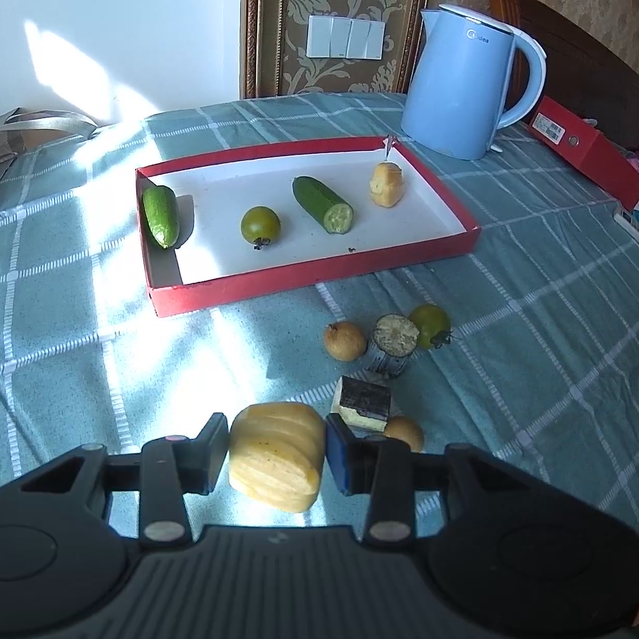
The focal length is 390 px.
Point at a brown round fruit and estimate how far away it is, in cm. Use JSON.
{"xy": [344, 340], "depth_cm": 26.5}
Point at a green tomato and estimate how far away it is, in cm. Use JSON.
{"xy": [260, 224], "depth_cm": 31.8}
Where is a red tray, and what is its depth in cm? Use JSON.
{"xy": [426, 255], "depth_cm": 33.5}
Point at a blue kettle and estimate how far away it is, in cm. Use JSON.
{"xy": [466, 83], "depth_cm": 41.1}
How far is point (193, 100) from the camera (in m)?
0.668
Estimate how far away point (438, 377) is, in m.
0.277
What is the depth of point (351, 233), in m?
0.362
